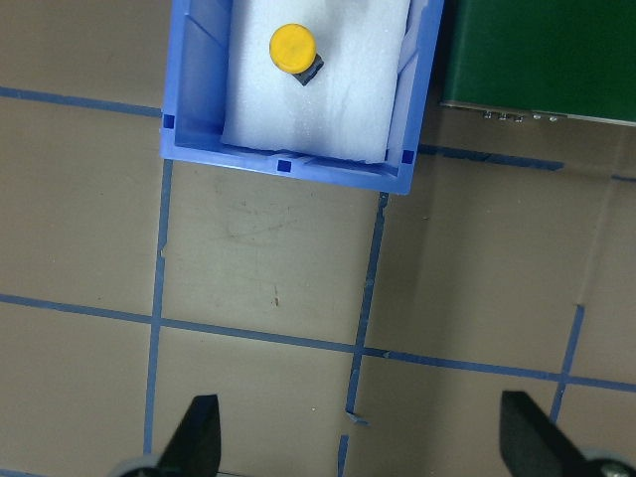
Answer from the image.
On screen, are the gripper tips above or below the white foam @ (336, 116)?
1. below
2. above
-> 1.
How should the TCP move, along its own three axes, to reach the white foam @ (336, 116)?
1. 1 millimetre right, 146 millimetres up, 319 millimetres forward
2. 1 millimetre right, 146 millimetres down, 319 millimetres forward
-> 1.
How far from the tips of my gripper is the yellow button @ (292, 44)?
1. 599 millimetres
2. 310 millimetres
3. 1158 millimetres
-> 2.
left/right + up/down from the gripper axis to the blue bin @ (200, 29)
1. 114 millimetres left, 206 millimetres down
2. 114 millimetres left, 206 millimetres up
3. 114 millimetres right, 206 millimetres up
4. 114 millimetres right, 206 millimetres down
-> 2.
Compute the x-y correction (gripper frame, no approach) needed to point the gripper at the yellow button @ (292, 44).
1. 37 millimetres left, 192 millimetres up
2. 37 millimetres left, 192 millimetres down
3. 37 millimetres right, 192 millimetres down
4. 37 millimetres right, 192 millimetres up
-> 1.
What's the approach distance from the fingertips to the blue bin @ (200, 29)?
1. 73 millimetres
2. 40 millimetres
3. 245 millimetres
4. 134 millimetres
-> 3.
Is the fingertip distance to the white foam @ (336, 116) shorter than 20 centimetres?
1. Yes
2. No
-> 2.
